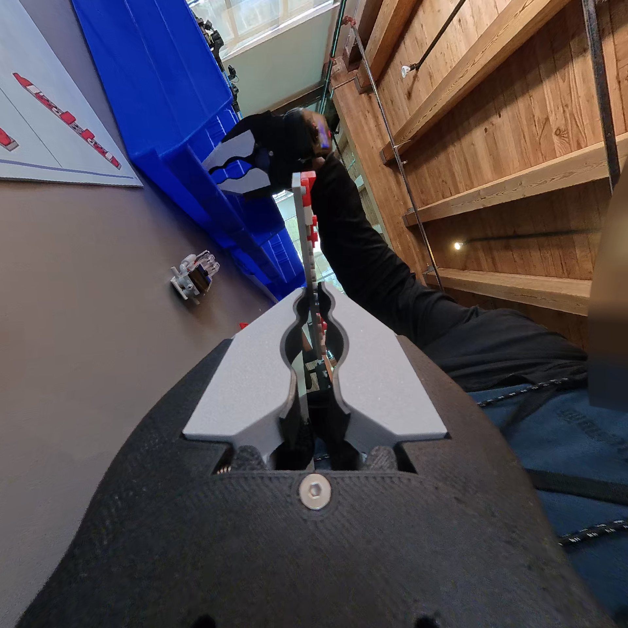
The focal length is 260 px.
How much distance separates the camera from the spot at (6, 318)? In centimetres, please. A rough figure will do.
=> approx. 8 cm
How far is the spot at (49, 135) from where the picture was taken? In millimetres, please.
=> approx. 141 mm
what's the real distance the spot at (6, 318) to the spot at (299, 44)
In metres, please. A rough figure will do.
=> approx. 5.39 m
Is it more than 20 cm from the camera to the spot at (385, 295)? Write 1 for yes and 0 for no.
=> 1
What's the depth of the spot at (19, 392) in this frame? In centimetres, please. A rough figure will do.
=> approx. 8 cm
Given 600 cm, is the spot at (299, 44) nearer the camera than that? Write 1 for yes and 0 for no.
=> 1
